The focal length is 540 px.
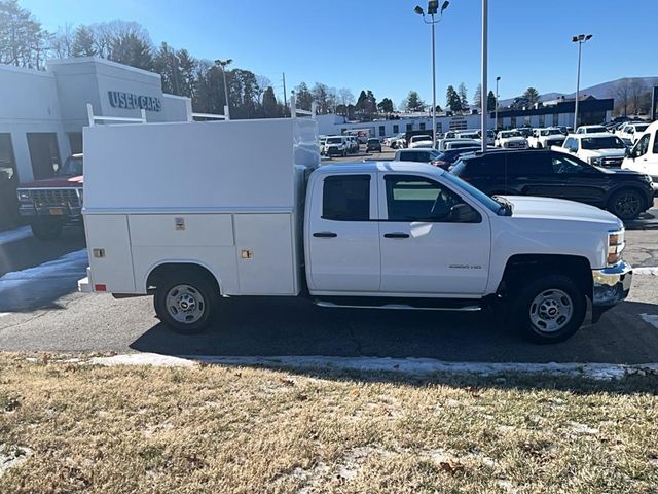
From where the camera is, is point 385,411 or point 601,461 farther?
point 385,411

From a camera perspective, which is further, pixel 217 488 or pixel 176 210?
pixel 176 210

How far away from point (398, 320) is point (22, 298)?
19.4 ft

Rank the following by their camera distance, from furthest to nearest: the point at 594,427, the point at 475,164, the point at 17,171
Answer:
1. the point at 17,171
2. the point at 475,164
3. the point at 594,427

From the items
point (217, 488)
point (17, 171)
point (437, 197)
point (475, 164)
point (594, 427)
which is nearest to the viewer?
point (217, 488)

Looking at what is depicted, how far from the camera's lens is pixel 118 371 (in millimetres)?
5008

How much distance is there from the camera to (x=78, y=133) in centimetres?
2223

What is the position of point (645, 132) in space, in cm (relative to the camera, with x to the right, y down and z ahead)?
(945, -343, 1609)

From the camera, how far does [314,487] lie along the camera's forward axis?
118 inches

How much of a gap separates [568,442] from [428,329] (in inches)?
113

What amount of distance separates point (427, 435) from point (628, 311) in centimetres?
431

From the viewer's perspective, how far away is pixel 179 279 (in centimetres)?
618

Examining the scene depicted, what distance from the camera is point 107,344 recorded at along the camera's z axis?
20.6ft

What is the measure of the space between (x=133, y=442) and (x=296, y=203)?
3086mm

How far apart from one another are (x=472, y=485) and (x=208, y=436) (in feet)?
5.62

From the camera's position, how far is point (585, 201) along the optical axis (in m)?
12.6

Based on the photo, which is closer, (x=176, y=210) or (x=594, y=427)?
(x=594, y=427)

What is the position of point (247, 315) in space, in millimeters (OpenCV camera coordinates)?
(-1068, 894, 7035)

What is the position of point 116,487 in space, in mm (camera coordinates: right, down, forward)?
(-1201, 1358, 3045)

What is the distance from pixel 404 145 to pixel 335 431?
182ft

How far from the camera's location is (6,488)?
3055mm

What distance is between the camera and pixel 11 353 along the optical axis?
5.88m

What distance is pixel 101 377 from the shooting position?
4828 mm
